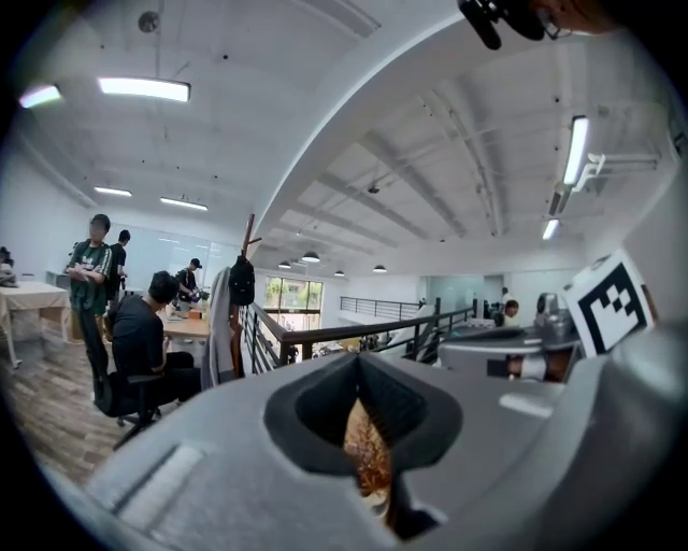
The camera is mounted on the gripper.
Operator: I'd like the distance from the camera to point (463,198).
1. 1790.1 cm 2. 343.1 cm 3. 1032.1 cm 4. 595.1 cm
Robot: 2
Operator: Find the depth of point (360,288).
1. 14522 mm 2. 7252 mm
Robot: 2
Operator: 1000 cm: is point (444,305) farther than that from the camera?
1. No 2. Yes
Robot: 1
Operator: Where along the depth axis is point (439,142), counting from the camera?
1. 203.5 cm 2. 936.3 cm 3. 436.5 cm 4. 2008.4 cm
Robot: 1
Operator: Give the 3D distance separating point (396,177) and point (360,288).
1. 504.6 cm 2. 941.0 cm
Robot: 1
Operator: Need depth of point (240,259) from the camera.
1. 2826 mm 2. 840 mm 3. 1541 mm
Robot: 2
